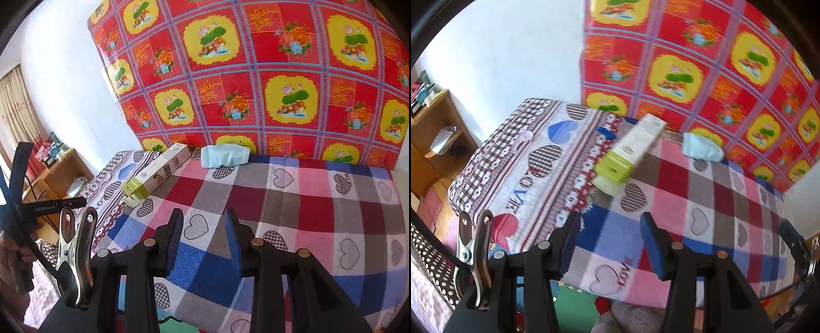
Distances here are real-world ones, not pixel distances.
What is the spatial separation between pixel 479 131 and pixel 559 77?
2.686ft

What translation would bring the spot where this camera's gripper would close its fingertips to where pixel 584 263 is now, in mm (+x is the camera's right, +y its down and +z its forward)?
(-37, 101, 83)

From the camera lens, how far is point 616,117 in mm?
388

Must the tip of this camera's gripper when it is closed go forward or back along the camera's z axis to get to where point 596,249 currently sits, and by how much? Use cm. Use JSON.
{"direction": "forward", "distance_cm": 9.6}

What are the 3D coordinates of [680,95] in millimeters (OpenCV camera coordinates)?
(163, -181, 296)

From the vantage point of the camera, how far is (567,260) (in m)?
0.079

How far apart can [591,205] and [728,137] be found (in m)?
0.391

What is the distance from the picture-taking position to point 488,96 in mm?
465

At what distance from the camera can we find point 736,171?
352 mm

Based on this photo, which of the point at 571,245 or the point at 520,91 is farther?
the point at 520,91

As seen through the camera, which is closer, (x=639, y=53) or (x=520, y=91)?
(x=639, y=53)

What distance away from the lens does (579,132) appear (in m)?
0.354

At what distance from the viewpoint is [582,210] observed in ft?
0.854

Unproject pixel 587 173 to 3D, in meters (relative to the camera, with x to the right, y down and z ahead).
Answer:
(-0.040, -0.002, 0.298)

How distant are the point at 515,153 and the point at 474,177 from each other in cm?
12.0

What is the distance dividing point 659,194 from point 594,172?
13.4 centimetres

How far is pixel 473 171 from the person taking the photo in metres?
0.266

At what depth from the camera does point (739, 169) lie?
35.8 centimetres

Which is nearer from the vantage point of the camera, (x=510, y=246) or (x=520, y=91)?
(x=510, y=246)

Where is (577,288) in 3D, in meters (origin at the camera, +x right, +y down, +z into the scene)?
(-0.050, 0.176, 0.195)

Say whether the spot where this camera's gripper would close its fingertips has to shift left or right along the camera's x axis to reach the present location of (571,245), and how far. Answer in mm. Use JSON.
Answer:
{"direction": "left", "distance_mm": 24}

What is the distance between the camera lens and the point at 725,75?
0.682 feet

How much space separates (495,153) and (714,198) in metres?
0.520

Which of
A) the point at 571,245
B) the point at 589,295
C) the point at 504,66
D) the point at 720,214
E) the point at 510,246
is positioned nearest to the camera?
the point at 571,245

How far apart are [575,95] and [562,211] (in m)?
0.315

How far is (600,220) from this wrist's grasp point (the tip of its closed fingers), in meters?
0.131

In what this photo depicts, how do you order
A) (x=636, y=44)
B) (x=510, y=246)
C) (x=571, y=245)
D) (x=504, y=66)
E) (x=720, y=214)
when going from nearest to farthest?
(x=571, y=245)
(x=510, y=246)
(x=636, y=44)
(x=720, y=214)
(x=504, y=66)
